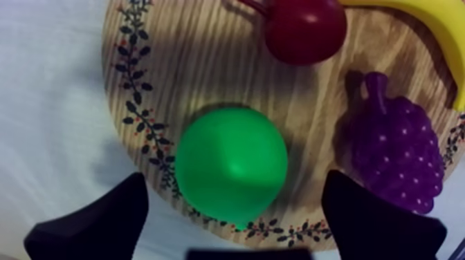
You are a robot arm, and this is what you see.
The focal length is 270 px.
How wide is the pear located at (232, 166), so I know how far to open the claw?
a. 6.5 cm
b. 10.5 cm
a

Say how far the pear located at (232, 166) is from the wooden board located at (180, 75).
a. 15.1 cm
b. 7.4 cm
b

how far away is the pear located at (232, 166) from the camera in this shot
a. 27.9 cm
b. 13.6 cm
b

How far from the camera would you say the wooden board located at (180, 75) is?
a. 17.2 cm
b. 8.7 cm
a

